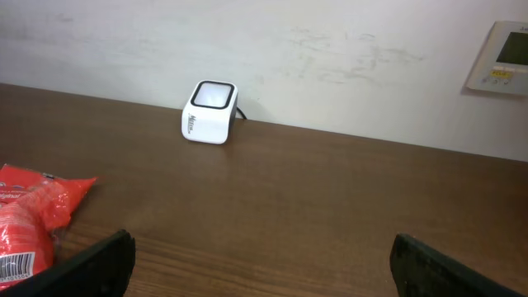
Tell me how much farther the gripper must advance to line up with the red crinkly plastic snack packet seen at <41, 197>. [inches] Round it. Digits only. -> 6
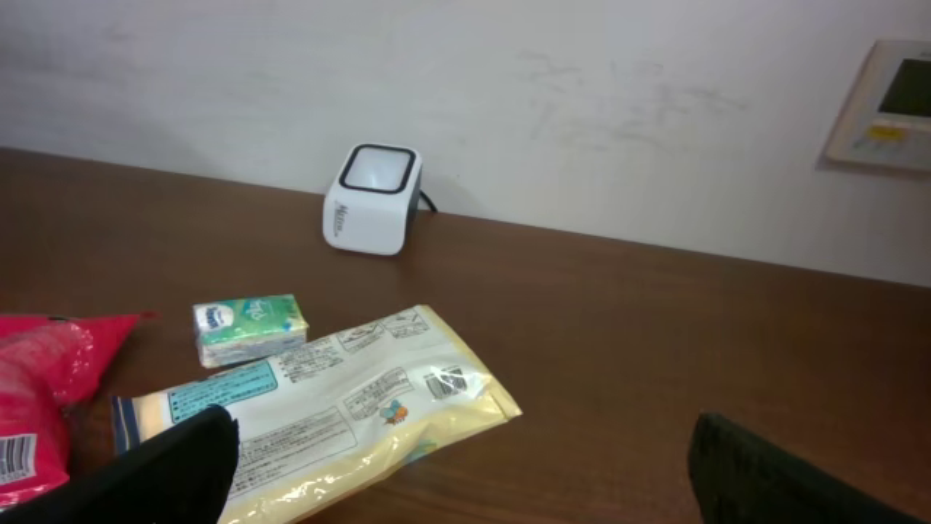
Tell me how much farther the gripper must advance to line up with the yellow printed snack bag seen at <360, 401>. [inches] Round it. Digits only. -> 6
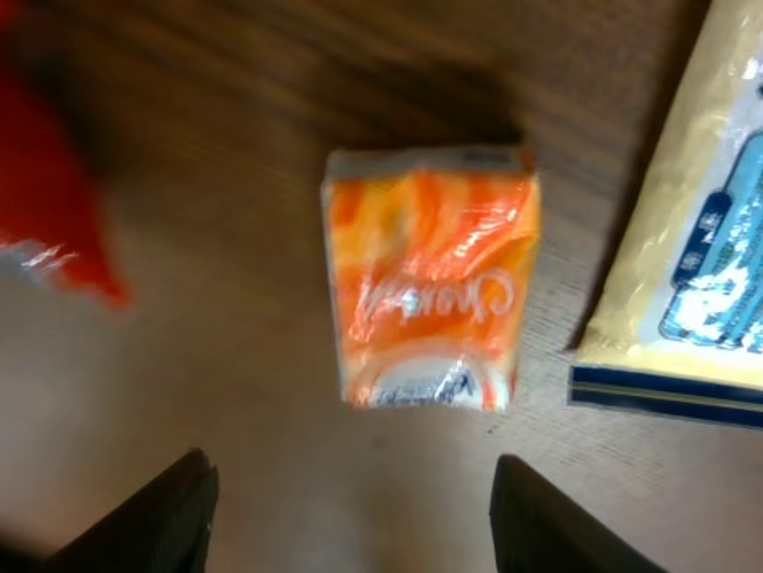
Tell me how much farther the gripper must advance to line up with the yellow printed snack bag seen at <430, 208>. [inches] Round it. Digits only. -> 2
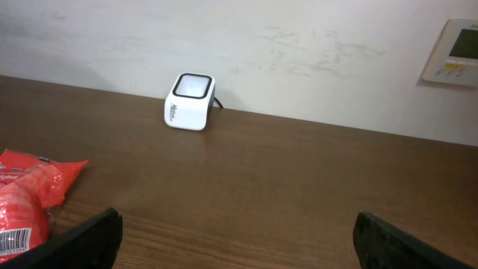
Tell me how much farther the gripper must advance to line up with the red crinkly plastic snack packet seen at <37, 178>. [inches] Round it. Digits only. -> 6
